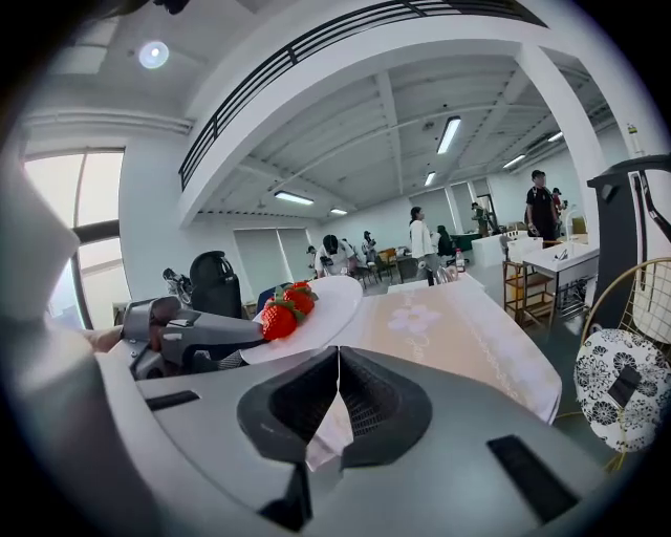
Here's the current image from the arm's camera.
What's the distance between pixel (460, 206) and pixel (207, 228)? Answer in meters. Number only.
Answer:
6.75
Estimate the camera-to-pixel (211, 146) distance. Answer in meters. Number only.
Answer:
1.37
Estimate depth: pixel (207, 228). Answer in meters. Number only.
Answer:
2.71
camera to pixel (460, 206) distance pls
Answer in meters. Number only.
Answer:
3.99
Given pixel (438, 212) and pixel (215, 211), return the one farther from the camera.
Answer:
pixel (438, 212)
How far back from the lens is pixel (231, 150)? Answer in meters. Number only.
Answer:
1.30
